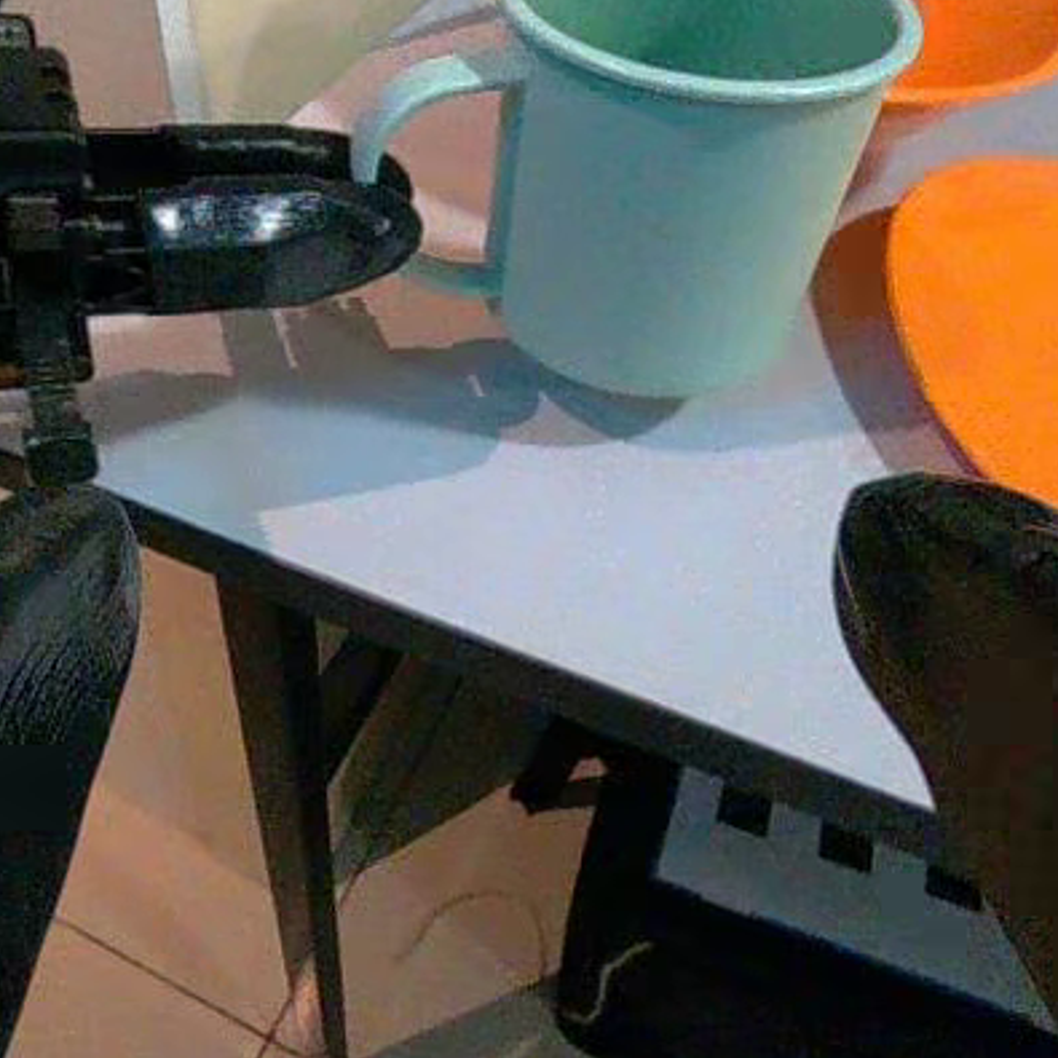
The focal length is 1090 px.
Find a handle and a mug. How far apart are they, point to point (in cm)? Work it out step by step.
Handle: at (502, 68), depth ≈ 21.5 cm
Mug: at (633, 103), depth ≈ 20.1 cm
Gap across the image ≈ 2.6 cm
Depth gap = 21.5 - 20.1 = 1.4 cm
Straight-line distance = sqrt(gap across the image^2 + depth gap^2) = sqrt(2.6^2 + 1.4^2) = 3.0 cm
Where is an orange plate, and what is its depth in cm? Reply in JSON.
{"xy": [1013, 4], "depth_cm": 34.9}
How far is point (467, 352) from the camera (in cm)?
28.6
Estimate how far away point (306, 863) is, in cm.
51.3
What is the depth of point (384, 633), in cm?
23.6
